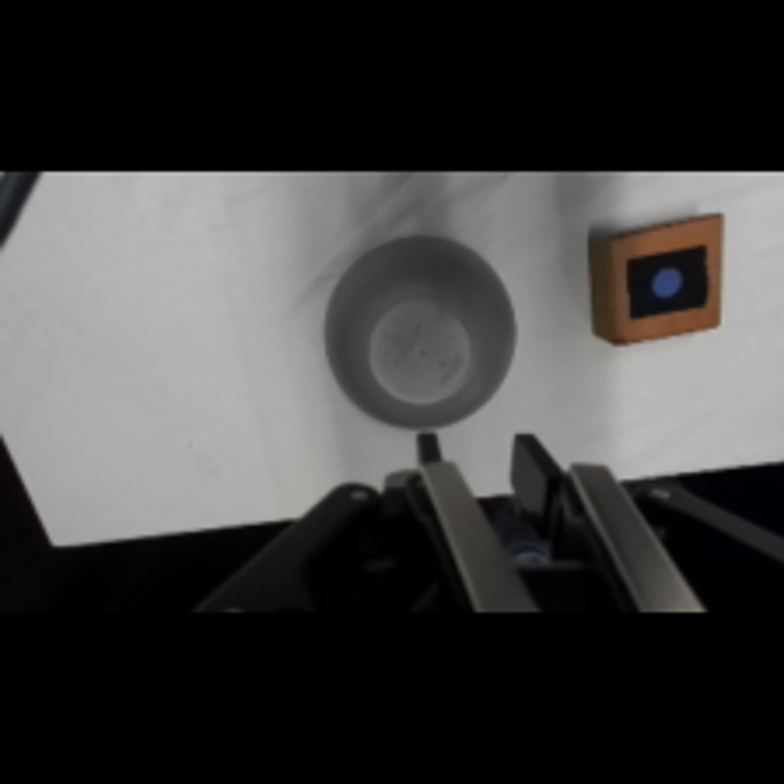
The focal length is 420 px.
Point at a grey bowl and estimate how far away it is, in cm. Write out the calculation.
Position in the image: (421, 334)
Edge pixels: (355, 267), (488, 401)
Apparent size = √((488 - 355)² + (401 - 267)²) = 189 px
Actual size ≈ 16.4 cm
Distance = focal length × actual size / apparent size = 420 × 16.4 / 189 = 36.4 cm
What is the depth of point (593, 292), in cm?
37.5
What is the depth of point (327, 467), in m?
0.440
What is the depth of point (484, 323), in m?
0.353
